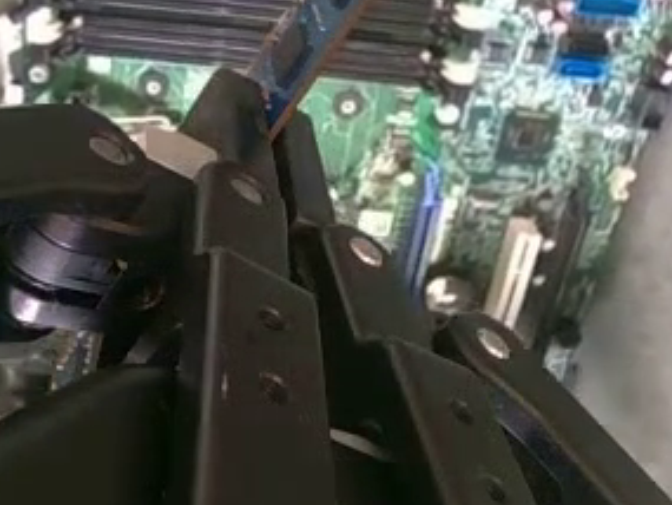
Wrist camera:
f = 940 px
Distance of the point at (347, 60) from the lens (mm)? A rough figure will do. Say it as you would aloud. Three hundred forty-four millimetres
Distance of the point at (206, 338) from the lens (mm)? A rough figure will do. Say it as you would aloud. Eighty-five millimetres
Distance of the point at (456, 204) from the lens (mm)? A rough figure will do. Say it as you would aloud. Three hundred ninety millimetres
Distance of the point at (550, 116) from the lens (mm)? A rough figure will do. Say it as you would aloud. Three hundred seventy-two millimetres
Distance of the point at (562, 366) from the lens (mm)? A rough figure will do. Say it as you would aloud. Four hundred forty-two millimetres
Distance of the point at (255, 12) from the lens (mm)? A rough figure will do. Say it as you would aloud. Three hundred twenty-nine millimetres
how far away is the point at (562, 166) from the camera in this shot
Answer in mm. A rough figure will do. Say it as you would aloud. Three hundred eighty-five millimetres
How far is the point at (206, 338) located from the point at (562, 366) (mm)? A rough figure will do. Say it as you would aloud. Three hundred seventy-seven millimetres
